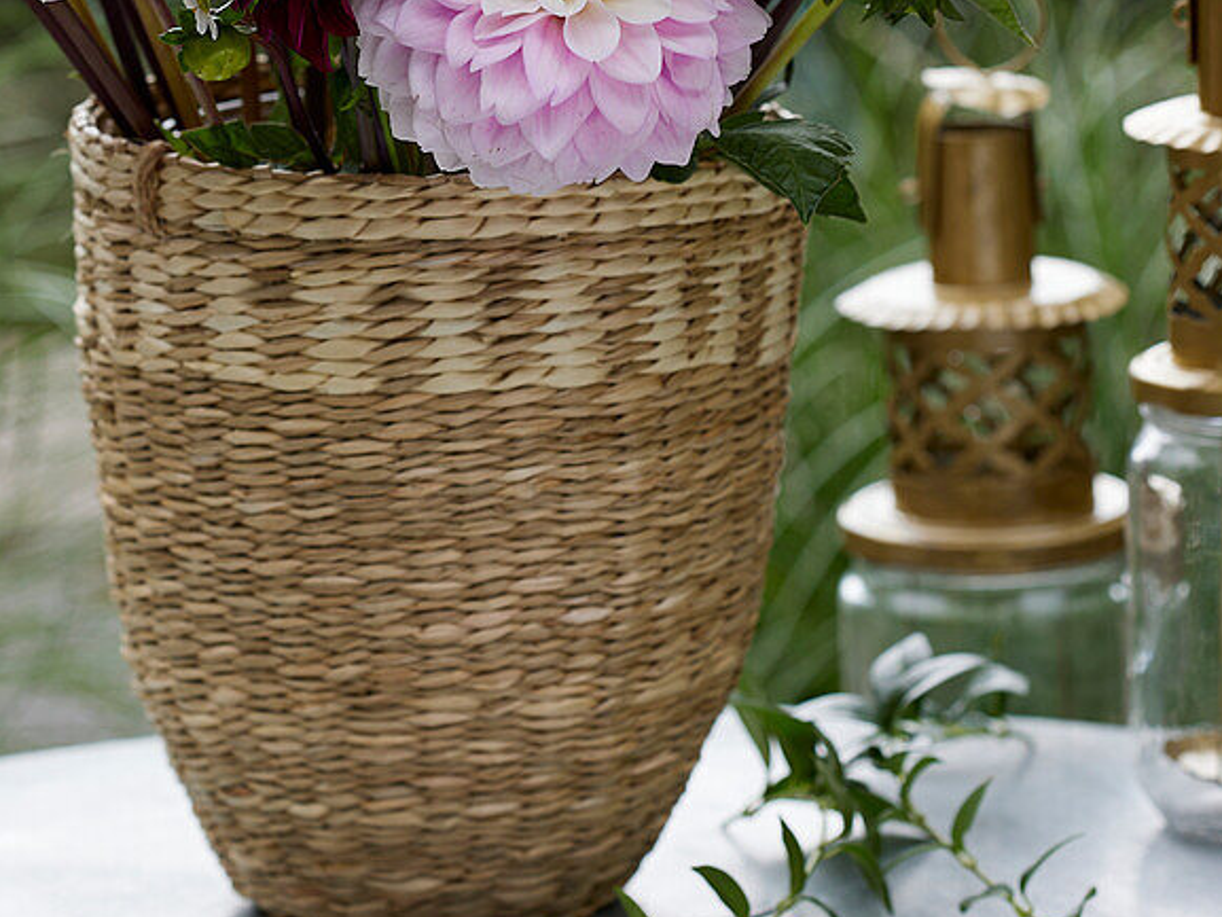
What distance is the woven seagrass basket from the camera at?
1.209 m

What distance is the basket rim from the camera at?
1.183 m

What distance is the spot at pixel (x=502, y=234) from the camera at?
1.187 m

What distance is the spot at pixel (x=162, y=623) from the camera at?
1.256 m

What distance is the spot at pixel (x=674, y=602) from the camera at?
1.251 m

